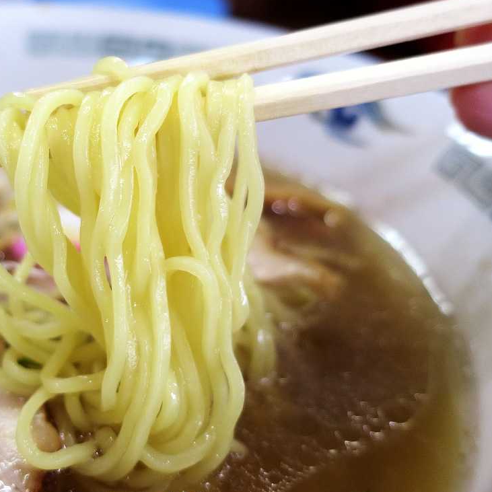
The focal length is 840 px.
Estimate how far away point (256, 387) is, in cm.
23.4
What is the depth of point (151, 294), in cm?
18.7
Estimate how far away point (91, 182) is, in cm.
18.3
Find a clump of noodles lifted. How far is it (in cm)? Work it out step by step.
Pixel: (126, 272)
Endpoints: (120, 66), (126, 486)
Size in the image = sqrt((126 - 120)^2 + (486 - 66)^2) = 420 px
Real size ≈ 9.5 cm
Distance from the camera = focal length * real size / size in the image = 840 * 9.5 / 420 = 19.0 cm
